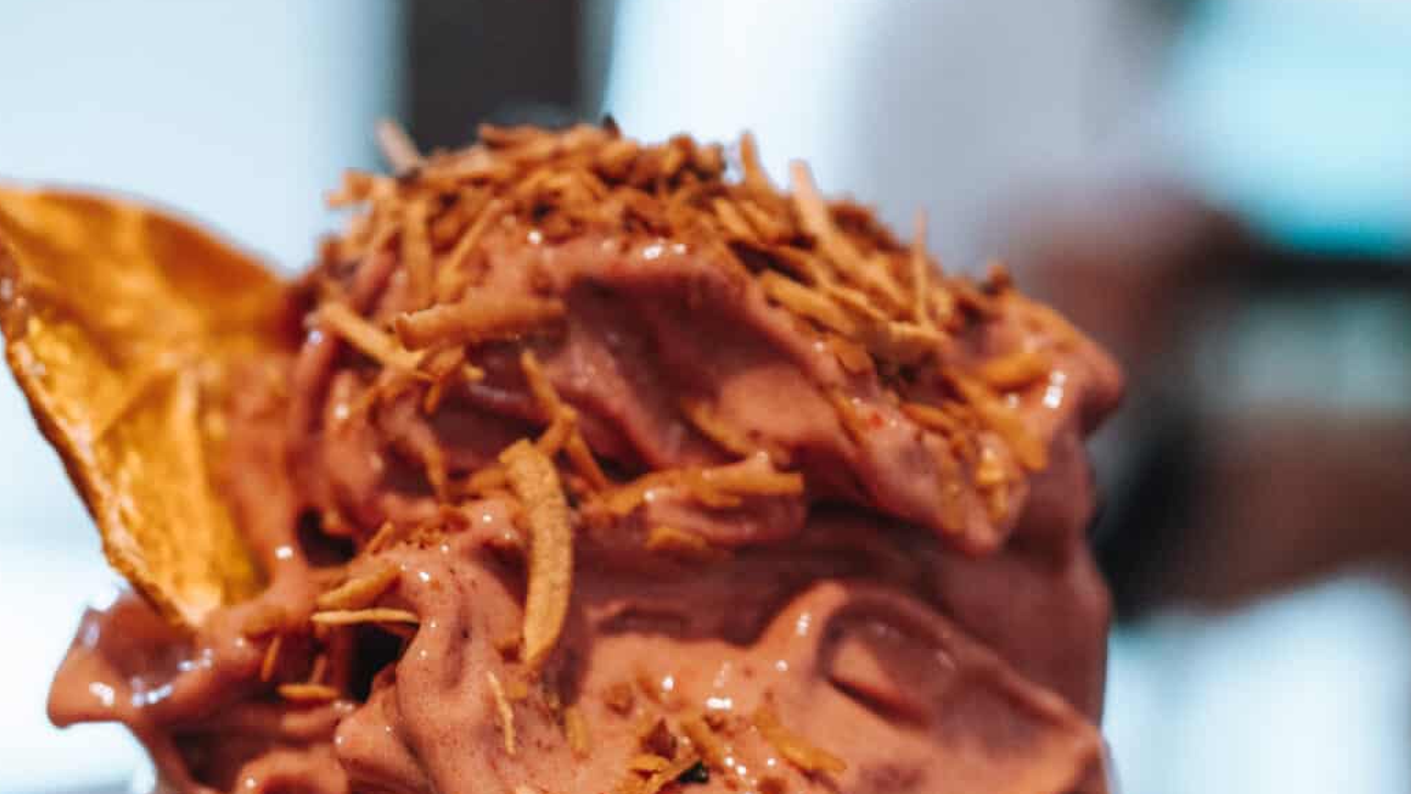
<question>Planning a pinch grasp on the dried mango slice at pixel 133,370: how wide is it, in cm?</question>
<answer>Looks like 2.5 cm.</answer>
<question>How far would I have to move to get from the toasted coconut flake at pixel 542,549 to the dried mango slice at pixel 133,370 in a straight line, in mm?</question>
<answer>Estimated: 50 mm.</answer>
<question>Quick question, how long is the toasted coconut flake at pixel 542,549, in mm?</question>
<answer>Roughly 19 mm at its longest.</answer>
